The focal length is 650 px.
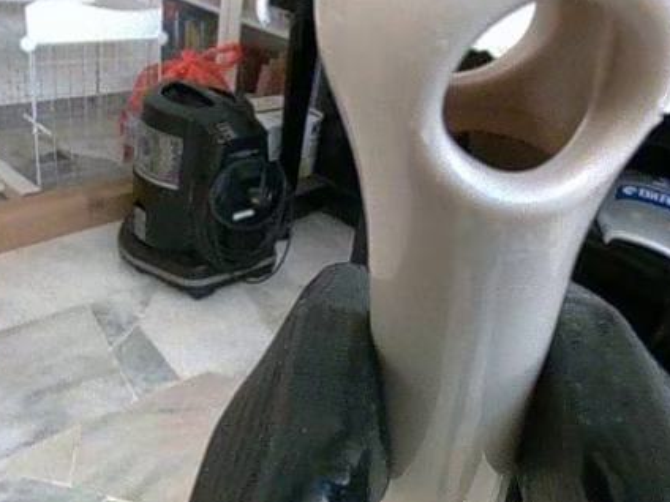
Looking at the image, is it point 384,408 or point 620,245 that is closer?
point 384,408

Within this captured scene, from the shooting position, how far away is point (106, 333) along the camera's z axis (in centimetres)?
128.4

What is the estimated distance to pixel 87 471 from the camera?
1020mm

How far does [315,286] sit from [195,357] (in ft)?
4.024

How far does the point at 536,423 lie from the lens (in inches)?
2.88

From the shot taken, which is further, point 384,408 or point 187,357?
point 187,357

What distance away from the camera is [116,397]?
1152 mm

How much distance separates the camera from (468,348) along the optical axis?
0.215ft

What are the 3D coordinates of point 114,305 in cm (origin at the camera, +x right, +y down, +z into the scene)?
(-44.7, 11.1, 135.5)

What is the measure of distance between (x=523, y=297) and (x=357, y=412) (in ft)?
0.067

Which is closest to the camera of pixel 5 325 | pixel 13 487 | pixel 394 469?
pixel 394 469

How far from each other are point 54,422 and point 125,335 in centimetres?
23.7

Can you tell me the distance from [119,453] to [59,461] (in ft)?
0.281

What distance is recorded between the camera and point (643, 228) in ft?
3.359

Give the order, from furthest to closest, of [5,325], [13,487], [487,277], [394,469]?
[5,325]
[13,487]
[394,469]
[487,277]

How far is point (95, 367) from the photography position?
120.2 centimetres

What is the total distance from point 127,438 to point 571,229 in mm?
1125

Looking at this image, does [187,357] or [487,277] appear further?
[187,357]

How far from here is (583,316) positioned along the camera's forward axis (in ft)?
0.242

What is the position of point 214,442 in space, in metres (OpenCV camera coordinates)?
(-0.013, 0.021, 0.070)

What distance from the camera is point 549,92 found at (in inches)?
2.32

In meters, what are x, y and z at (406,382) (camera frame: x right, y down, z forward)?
(0.008, 0.015, 0.072)

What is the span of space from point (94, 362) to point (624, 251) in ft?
3.144
